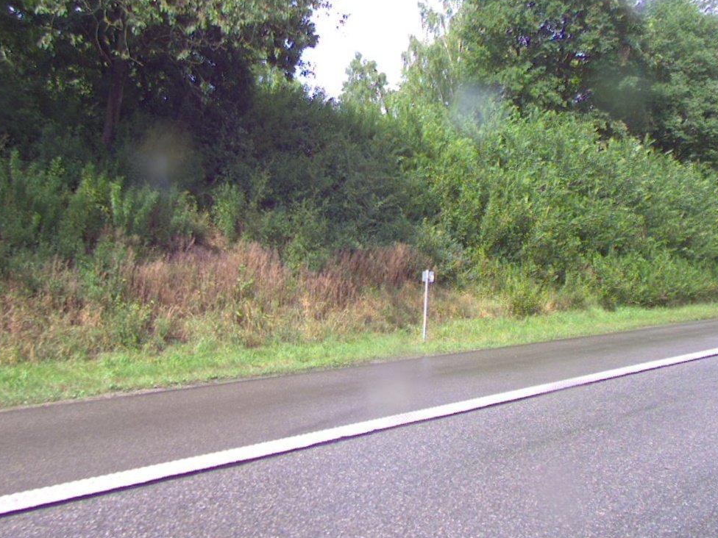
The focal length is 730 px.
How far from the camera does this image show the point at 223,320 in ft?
43.9

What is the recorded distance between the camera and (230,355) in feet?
35.4

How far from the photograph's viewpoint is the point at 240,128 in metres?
18.9

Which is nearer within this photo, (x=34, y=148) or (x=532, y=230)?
(x=34, y=148)

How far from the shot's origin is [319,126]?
2188cm

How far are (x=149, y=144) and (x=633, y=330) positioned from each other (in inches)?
476

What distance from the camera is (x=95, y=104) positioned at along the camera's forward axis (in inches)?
702

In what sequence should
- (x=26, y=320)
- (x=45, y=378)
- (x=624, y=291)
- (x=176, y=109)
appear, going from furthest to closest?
(x=624, y=291), (x=176, y=109), (x=26, y=320), (x=45, y=378)

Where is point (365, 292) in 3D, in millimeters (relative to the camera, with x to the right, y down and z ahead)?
(103, 509, 17174)

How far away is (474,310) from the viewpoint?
1960 cm

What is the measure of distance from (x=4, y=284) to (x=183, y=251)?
4340mm

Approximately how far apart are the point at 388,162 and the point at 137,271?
9.66 metres

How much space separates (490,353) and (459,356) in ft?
2.18

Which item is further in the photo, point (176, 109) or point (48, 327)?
point (176, 109)

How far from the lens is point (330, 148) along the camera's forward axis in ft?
66.0

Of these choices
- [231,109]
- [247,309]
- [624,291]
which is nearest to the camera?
[247,309]

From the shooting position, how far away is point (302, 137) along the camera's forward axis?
2105 centimetres

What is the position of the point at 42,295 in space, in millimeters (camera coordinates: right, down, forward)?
(-5154, 427, 11312)

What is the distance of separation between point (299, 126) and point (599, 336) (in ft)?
32.9

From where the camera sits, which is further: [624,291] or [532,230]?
[624,291]

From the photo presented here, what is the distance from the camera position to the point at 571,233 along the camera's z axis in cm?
2500

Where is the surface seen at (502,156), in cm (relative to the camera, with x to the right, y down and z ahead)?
(483, -372, 2624)

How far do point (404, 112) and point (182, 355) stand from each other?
654 inches
